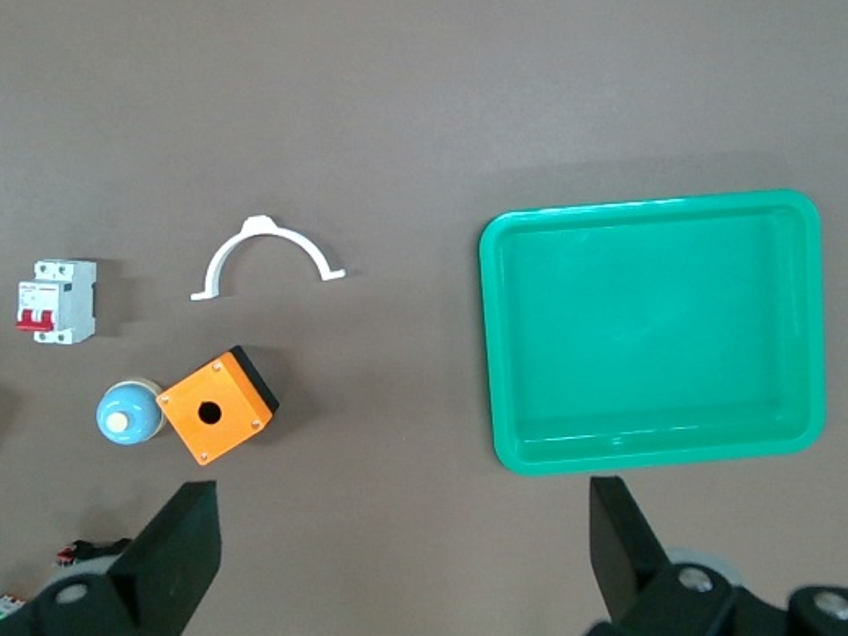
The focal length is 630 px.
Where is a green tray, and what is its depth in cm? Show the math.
Pixel: (654, 326)
Edge pixels: (486, 346), (821, 319)
Apparent size = sqrt((821 - 486)^2 + (346 - 319)^2) = 336 px
Physical size: about 32.9 cm
Depth = focal length * physical size / apparent size = 630 * 32.9 / 336 = 61.7 cm
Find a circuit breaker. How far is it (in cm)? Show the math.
Pixel: (56, 302)
Edge pixels: (55, 260), (55, 343)
Apparent size = 343 - 260 = 83 px
Physical size: about 7.8 cm
Depth = focal length * physical size / apparent size = 630 * 7.8 / 83 = 59.2 cm
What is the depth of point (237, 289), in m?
0.632
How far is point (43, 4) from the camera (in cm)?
60.5
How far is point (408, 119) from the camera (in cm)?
61.9
